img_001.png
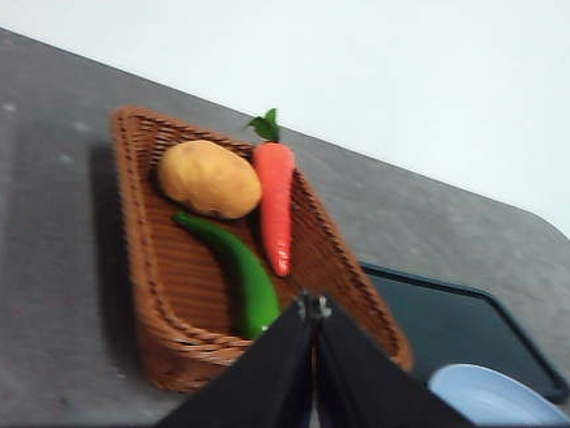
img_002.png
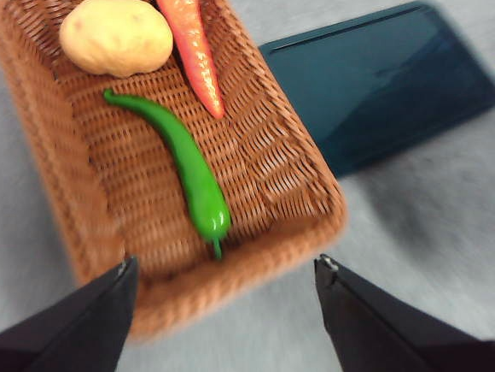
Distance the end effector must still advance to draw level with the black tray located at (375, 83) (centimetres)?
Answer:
roughly 33.0 cm
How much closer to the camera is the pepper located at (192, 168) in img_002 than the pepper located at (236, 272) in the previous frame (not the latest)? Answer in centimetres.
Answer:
13.4 cm
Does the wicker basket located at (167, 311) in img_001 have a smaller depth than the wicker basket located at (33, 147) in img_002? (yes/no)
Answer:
no
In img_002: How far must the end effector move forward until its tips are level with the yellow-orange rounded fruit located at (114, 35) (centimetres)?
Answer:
roughly 23.1 cm
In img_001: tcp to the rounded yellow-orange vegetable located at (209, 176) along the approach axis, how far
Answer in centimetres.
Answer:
roughly 36.5 cm
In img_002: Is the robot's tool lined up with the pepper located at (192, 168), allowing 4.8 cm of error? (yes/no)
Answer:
yes
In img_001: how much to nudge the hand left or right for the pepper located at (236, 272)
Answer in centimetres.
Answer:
5.8 cm left
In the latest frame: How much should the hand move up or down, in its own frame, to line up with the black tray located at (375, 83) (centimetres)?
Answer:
3.2 cm up
